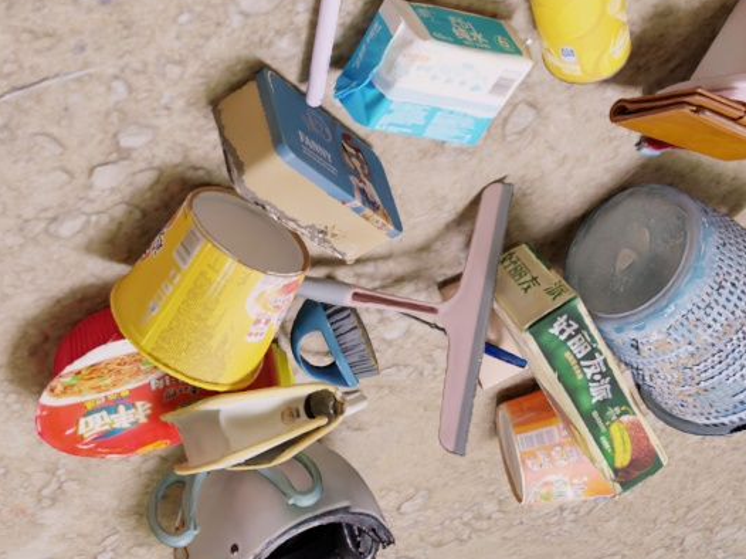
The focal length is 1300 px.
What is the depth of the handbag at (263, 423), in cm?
110.4
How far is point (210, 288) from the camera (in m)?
0.969
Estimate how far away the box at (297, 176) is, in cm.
97.9
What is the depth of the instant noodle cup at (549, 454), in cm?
150.4
